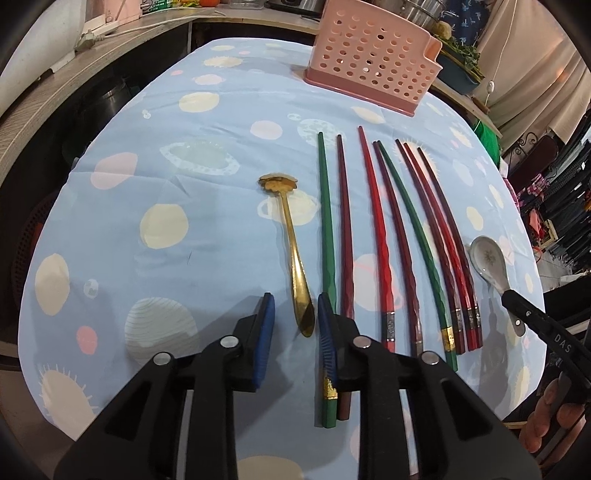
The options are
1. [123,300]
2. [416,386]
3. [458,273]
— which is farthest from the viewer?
[458,273]

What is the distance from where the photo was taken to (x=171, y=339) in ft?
0.337

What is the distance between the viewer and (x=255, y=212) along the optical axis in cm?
15.0

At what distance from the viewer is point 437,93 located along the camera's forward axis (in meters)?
0.511

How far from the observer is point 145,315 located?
10.4cm

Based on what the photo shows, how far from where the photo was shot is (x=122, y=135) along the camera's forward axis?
15.4 centimetres

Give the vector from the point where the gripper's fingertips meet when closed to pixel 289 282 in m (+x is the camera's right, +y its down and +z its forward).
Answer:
(-0.004, -0.009, 0.003)

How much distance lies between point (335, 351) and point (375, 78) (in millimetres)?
327

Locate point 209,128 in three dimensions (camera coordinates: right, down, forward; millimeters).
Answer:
(-78, -101, 178)

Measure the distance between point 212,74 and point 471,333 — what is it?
0.414 meters

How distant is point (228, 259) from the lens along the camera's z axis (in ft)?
0.431

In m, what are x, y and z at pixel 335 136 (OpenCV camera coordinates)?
(0.040, -0.104, 0.210)

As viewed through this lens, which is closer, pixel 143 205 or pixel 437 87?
pixel 143 205

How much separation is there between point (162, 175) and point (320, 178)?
12.4 centimetres

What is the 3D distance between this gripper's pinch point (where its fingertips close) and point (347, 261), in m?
0.043

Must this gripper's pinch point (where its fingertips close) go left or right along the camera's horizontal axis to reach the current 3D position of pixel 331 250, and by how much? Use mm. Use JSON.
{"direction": "right", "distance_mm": 23}

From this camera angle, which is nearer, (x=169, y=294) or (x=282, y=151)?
(x=169, y=294)

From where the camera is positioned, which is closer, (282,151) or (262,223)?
(262,223)

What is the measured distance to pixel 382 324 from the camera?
0.134 meters

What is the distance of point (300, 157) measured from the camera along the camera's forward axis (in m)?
0.183

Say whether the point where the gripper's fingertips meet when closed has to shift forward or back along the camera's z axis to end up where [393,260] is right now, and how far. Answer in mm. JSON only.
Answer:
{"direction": "forward", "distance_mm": 28}

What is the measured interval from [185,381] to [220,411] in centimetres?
2.6

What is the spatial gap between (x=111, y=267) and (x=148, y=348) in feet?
0.188

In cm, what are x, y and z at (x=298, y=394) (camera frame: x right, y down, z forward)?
(0.1, 8.6, 10.5)

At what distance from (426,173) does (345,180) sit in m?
0.121

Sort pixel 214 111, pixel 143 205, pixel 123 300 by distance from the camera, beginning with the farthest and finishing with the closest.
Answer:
pixel 214 111
pixel 143 205
pixel 123 300

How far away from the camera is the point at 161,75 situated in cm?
21.8
